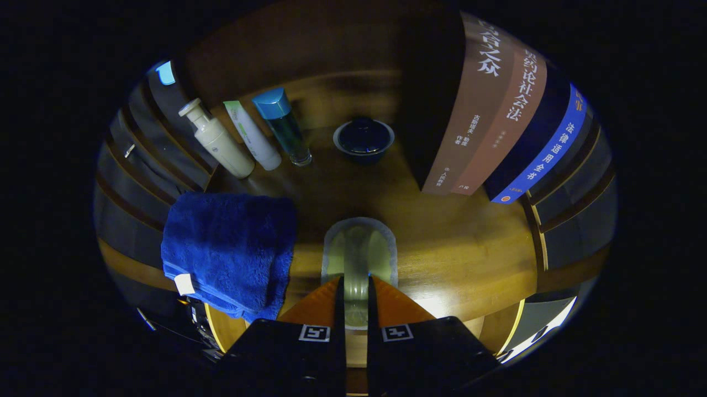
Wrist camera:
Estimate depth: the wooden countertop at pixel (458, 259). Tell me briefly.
Somewhere near 7 in.
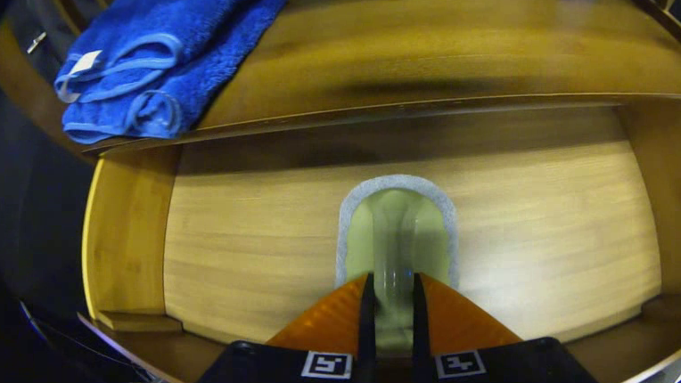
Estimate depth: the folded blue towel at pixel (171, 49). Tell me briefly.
Somewhere near 5 in.
